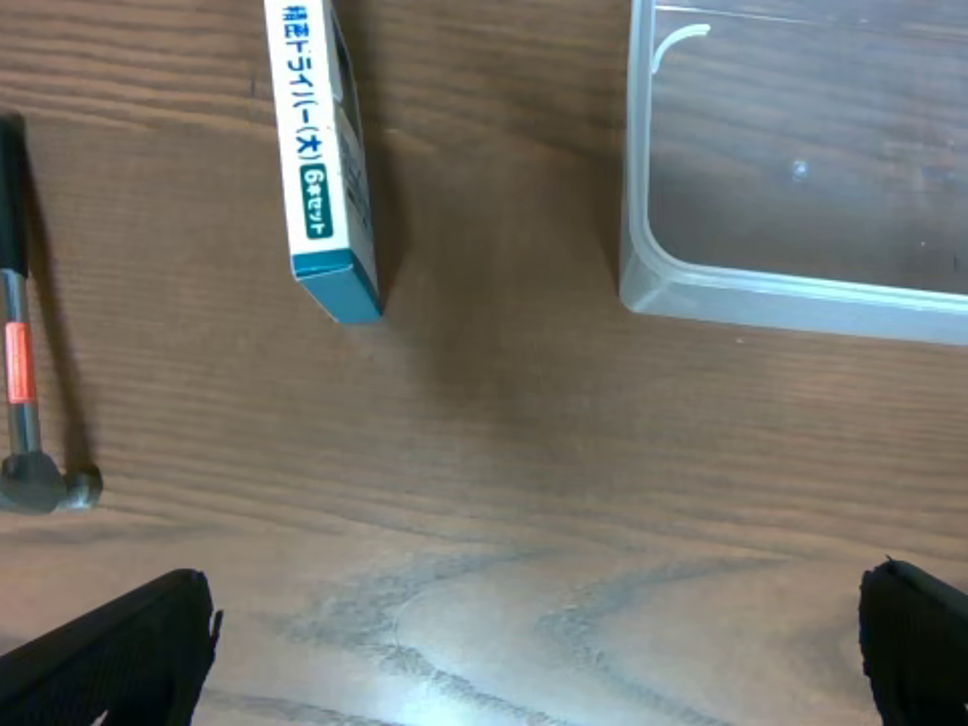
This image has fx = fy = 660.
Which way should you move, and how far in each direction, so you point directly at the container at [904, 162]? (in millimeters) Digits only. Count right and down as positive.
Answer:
+183, -19
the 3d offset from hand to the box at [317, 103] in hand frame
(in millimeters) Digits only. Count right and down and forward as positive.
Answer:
-79, -53, +181
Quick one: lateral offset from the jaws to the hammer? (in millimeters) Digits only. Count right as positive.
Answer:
-194
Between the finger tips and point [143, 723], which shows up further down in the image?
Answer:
point [143, 723]
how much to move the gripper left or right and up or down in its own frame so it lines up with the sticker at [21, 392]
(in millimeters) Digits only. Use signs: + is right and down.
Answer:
-207, +52
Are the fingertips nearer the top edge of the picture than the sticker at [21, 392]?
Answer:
no
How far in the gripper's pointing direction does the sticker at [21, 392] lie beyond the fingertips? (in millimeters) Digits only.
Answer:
157
